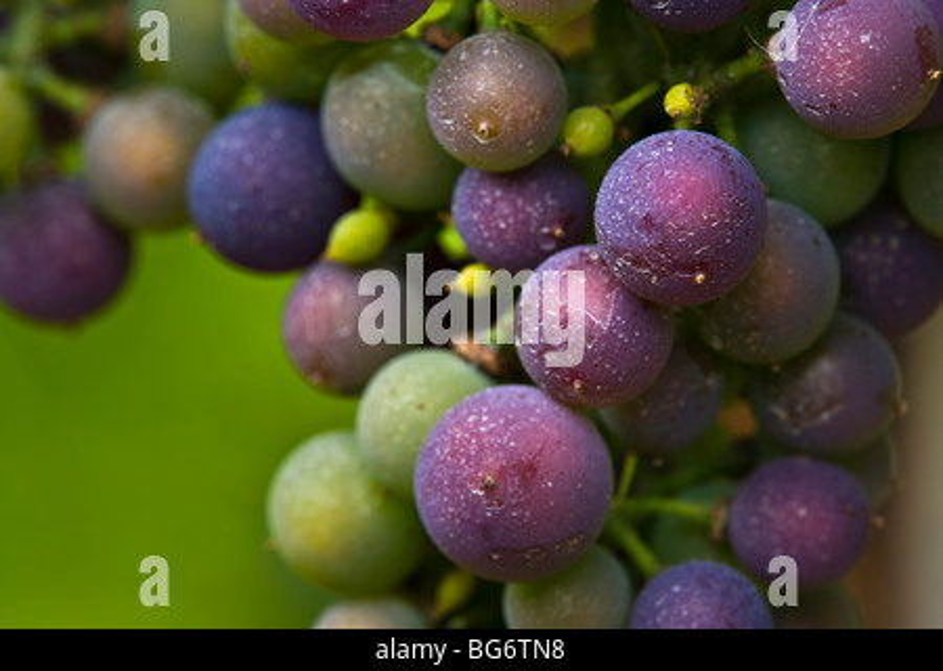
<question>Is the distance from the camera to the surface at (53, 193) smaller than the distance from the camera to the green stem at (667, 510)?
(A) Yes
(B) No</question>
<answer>(B)</answer>
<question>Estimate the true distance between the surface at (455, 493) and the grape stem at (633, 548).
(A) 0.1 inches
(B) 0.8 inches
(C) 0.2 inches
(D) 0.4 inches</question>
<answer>(B)</answer>
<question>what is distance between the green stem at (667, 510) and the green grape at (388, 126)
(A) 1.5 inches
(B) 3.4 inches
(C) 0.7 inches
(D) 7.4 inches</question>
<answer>(A)</answer>
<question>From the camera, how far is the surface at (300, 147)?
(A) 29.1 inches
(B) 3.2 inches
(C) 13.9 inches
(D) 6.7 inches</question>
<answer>(D)</answer>
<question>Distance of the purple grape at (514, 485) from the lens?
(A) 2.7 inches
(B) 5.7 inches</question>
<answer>(B)</answer>
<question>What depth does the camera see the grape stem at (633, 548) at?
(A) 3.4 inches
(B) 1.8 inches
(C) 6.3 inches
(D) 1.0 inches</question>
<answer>(C)</answer>
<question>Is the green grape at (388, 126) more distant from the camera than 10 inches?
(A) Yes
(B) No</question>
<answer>(B)</answer>
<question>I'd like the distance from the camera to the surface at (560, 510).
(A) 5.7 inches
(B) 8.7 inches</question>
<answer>(A)</answer>
